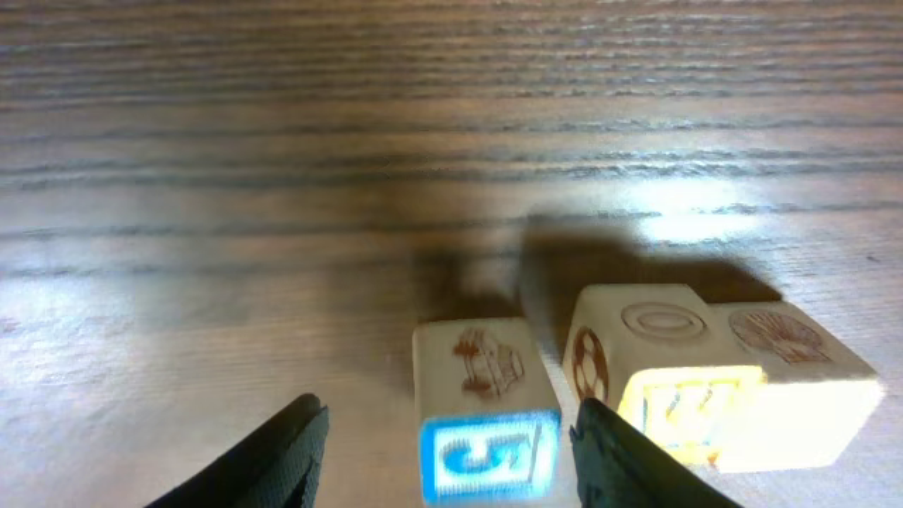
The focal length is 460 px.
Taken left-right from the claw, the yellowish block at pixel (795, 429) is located 8 centimetres to the right.
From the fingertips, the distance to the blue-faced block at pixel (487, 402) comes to 1 centimetre.
